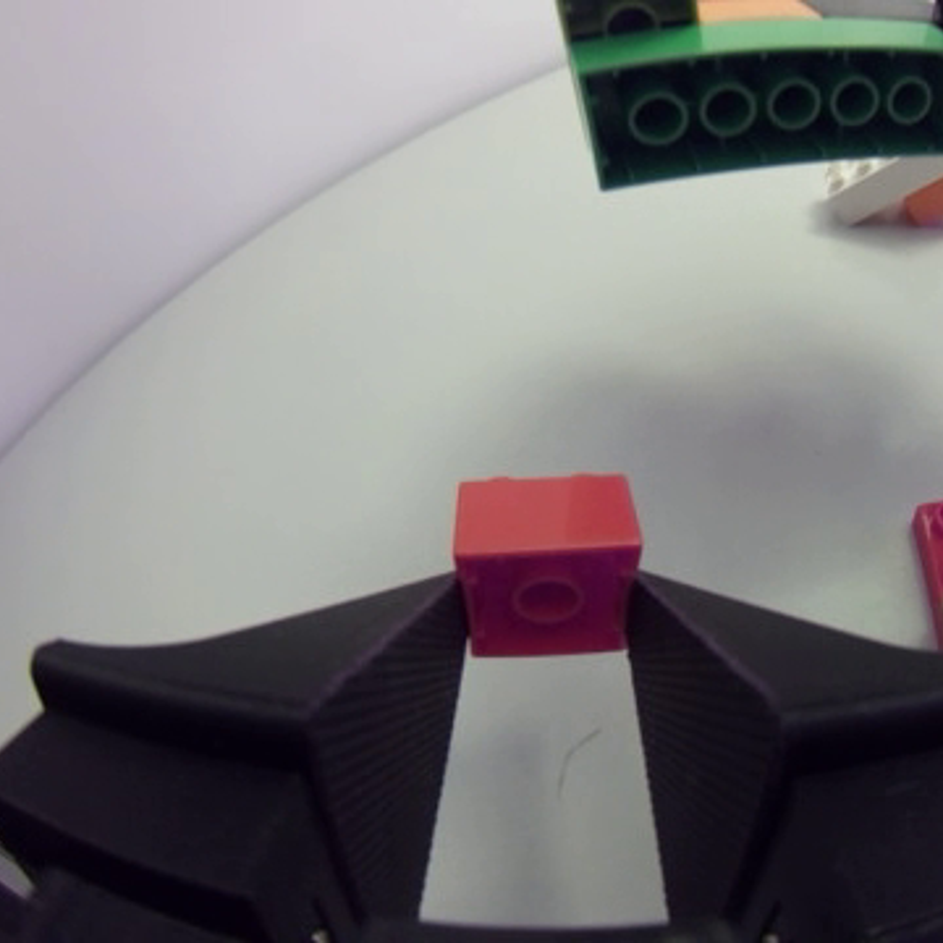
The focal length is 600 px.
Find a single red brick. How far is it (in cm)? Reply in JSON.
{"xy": [546, 559], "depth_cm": 10.2}
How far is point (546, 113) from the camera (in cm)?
46.1
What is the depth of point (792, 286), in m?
0.234
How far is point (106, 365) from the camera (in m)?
0.470
